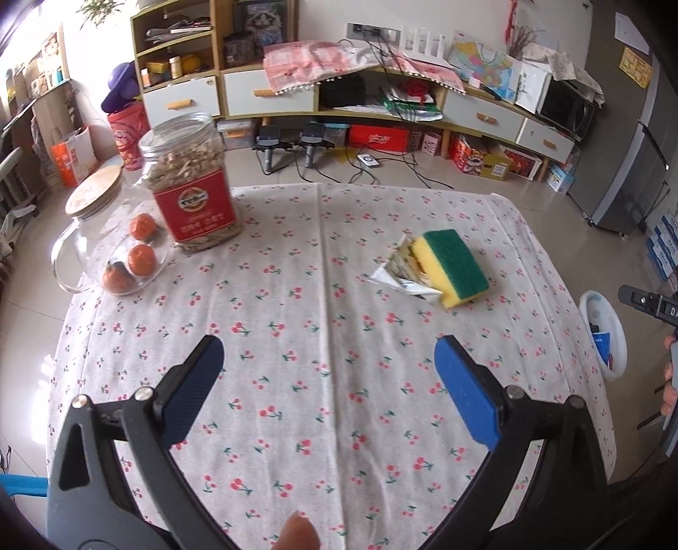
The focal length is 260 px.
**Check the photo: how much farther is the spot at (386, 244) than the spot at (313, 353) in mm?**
90

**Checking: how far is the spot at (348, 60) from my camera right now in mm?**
768

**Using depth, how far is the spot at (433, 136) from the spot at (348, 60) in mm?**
554

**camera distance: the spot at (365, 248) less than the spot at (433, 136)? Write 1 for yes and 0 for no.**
1

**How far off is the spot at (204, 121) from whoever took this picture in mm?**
214

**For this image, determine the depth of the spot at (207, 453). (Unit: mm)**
160

